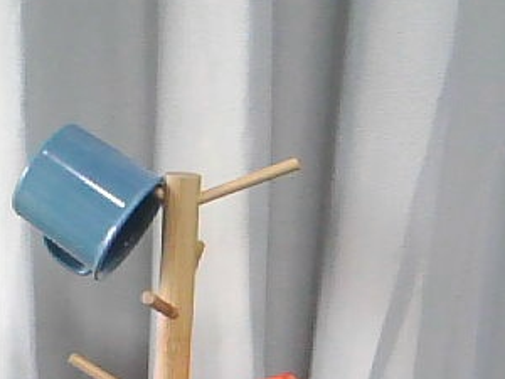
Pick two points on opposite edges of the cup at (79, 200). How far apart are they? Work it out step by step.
Real span ≈ 7.7 cm
Endpoints: (26, 168), (138, 236)
Apparent span = √((138 − 26)² + (236 − 168)²) = 131 px
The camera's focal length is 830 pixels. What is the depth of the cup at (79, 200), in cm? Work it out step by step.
Distance from the camera = focal length × real span / apparent span = 830 × 7.7 / 131 = 48.8 cm
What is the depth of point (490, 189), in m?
0.587
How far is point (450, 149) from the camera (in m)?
0.573
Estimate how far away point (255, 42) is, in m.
0.588
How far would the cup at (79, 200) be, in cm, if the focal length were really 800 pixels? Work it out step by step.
Distance from the camera = focal length × real span / apparent span = 800 × 7.7 / 131 = 47.0 cm
